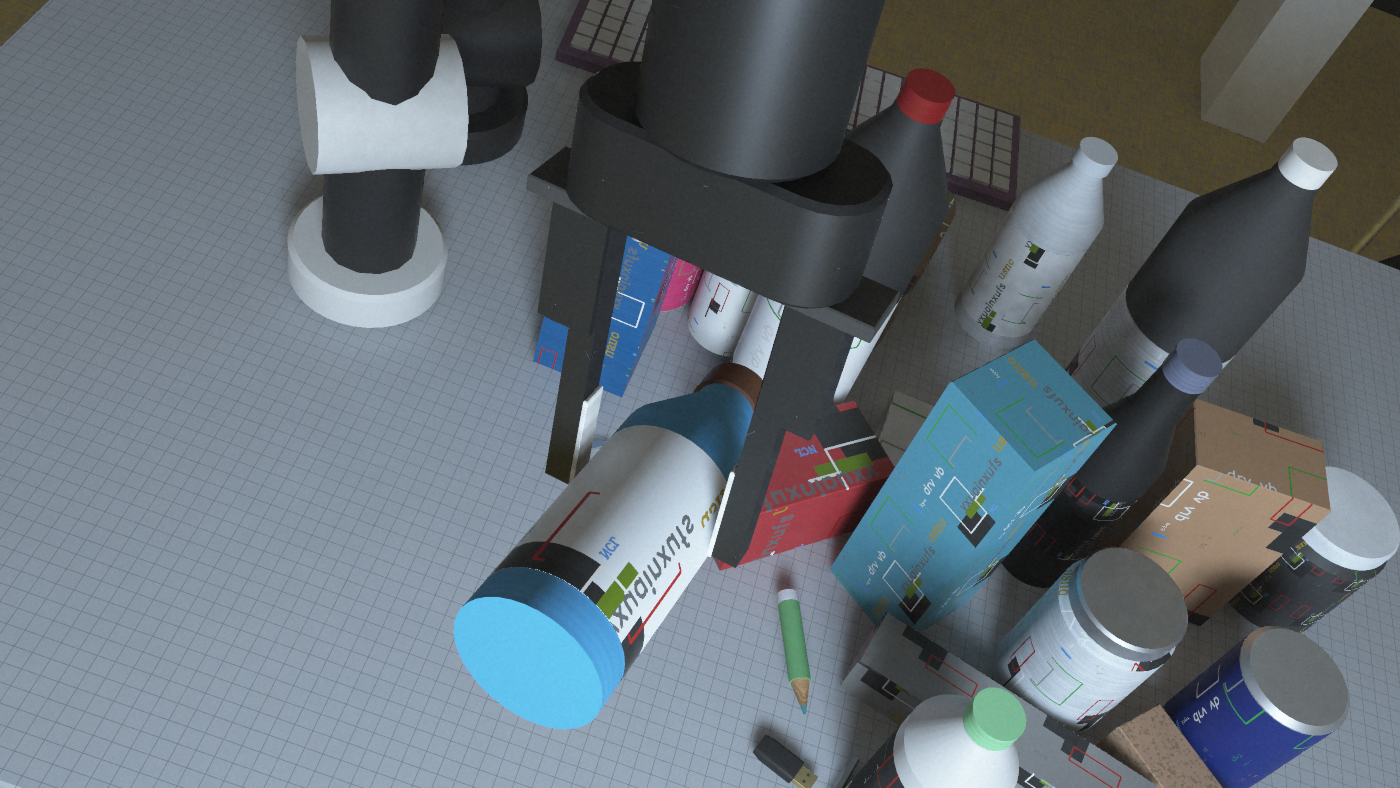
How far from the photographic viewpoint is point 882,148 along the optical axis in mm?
783

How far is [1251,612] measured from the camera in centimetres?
97.7

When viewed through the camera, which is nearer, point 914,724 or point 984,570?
point 914,724

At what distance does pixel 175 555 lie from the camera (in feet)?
2.659

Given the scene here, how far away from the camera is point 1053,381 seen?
2.563 feet

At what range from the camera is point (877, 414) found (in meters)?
1.024

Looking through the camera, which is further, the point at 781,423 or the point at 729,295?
the point at 729,295

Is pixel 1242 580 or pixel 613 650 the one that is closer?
pixel 613 650

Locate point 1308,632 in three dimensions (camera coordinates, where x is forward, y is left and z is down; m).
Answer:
(0.999, -0.457, 0.179)

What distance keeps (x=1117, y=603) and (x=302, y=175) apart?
670mm

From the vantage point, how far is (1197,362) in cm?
80.0

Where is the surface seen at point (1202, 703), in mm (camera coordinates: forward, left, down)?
(861, -325, 200)

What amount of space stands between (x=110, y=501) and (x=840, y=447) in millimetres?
468

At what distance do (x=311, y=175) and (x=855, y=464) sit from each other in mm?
477

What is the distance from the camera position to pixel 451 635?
32.44 inches

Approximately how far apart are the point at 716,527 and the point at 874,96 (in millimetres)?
853

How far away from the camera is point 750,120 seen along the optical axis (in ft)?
1.142
